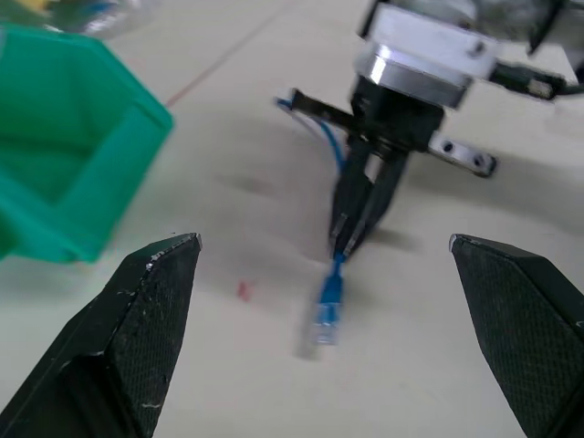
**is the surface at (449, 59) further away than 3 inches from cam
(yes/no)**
yes

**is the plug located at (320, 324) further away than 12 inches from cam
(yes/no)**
no

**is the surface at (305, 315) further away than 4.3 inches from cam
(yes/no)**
yes

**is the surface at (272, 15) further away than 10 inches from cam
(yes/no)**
yes

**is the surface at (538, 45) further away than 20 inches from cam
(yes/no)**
no

